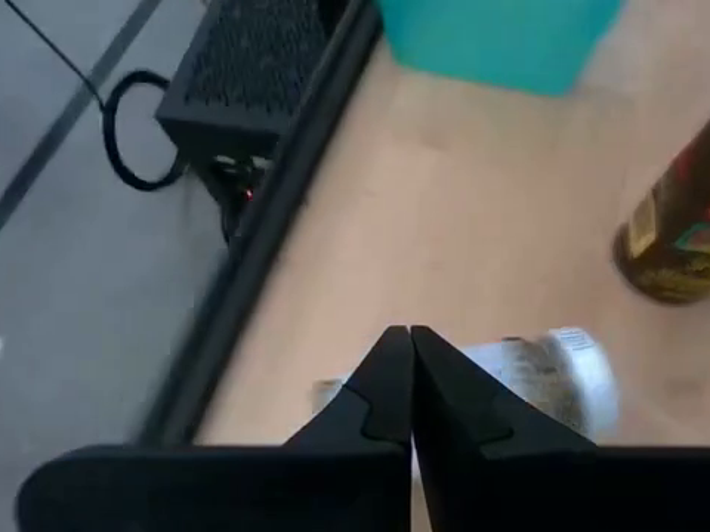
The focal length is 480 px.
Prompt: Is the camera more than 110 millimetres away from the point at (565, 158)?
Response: yes

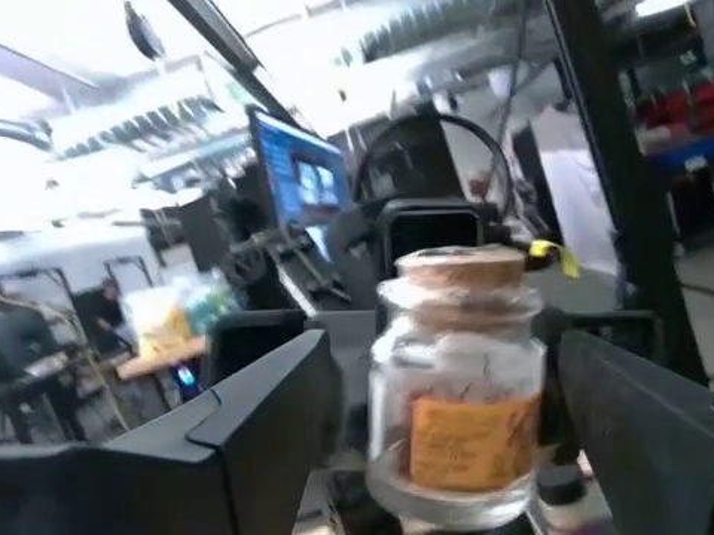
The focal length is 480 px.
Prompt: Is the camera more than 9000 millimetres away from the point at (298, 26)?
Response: no

